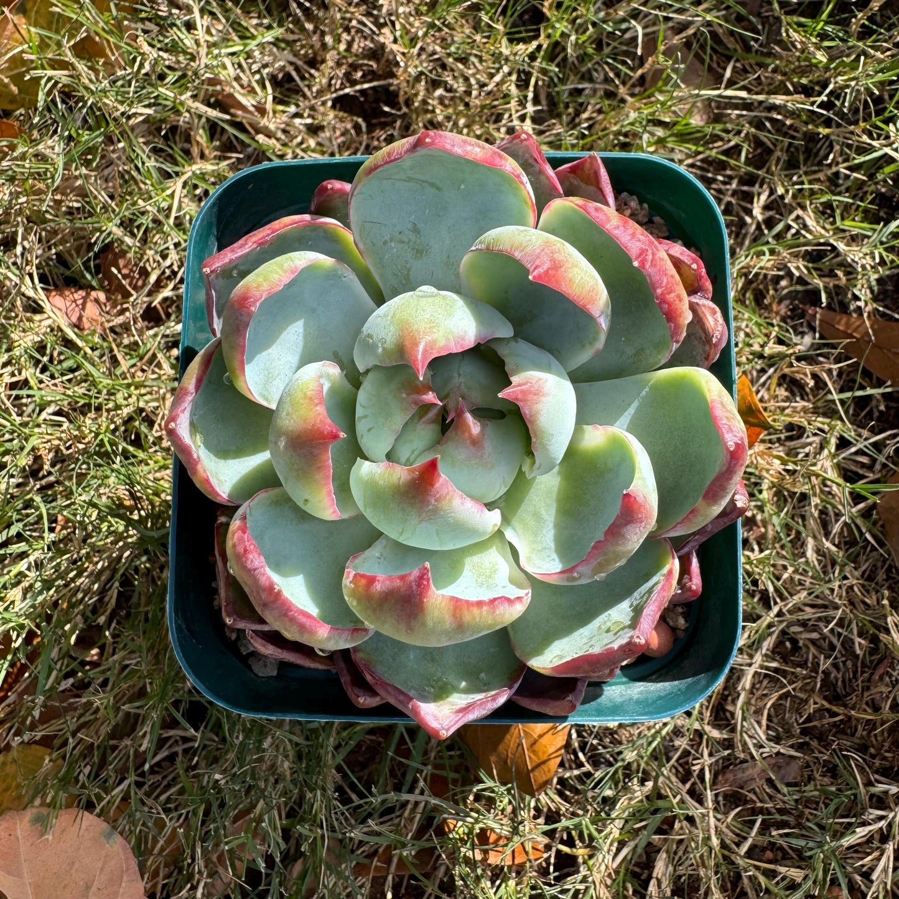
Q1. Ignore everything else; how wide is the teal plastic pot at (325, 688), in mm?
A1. about 95 mm

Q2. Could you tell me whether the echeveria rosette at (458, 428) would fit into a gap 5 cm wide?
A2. nope

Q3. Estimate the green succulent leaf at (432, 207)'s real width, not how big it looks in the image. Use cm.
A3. about 2.7 cm

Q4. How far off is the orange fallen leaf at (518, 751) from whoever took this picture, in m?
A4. about 0.281 m

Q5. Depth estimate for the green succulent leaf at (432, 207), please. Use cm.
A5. about 22.3 cm

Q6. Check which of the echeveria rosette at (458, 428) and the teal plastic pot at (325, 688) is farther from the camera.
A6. the teal plastic pot

